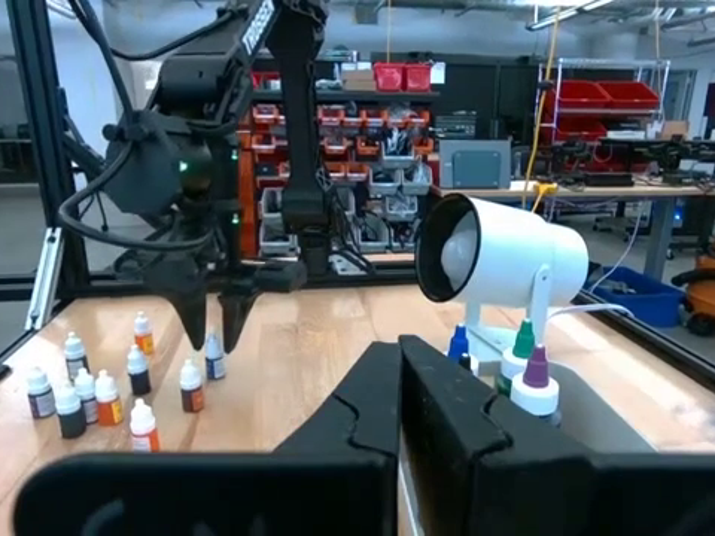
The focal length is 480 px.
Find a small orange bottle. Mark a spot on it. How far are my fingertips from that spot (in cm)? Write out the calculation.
Where the fingertips would meet: at (398, 352), depth ≈ 10.9 cm
Small orange bottle: at (105, 386), depth ≈ 40.8 cm
Ahead = object depth - fingertip depth = 40.8 - 10.9 = 29.9 cm
Right of the fingertips ≈ -22.1 cm
Down from the fingertips ≈ 8.0 cm
Straight-line distance = sqrt(ahead^2 + right^2 + down^2) = sqrt(29.9^2 + (-22.1)^2 + 8.0^2) = 38.0 cm
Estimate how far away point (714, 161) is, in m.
3.376
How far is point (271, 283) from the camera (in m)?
0.433
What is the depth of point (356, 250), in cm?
78.3
